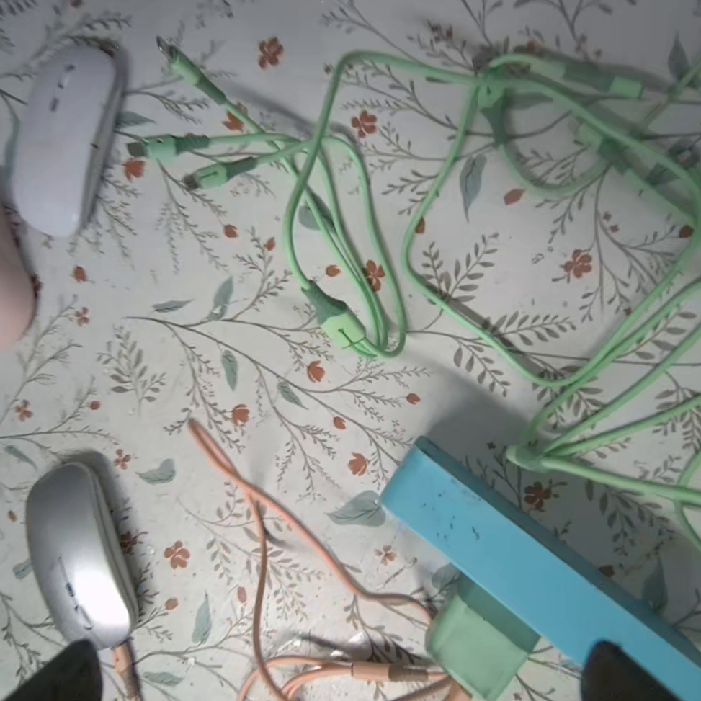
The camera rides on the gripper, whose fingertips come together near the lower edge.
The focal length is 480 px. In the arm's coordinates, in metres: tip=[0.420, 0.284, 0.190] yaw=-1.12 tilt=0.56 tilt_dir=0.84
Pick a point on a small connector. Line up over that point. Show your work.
Small connector: pixel (124, 657)
Going straight down, the gripper lands at: (414, 530)
Error right in the picture ≈ -0.188 m
Error up in the picture ≈ -0.095 m
Picture right, in the arm's axes = (cos(yaw), sin(yaw)) = (cos(-1.12), sin(-1.12)) = (0.436, -0.900)
Picture up, in the arm's axes = (-sin(yaw), cos(yaw)) = (0.900, 0.436)
Move = error right × picture right + error up × picture up = -0.188 × (0.436, -0.900) + (-0.095) × (0.900, 0.436) = (-0.167, 0.128) m
New position = tip + move = (0.420, 0.284) + (-0.167, 0.128) = (0.253, 0.412) m
Distance to move = √((-0.167)² + 0.128²) = 0.210 m
Lined up to begin with (within 0.02 m)? 0.210 ≥ 0.02, so no
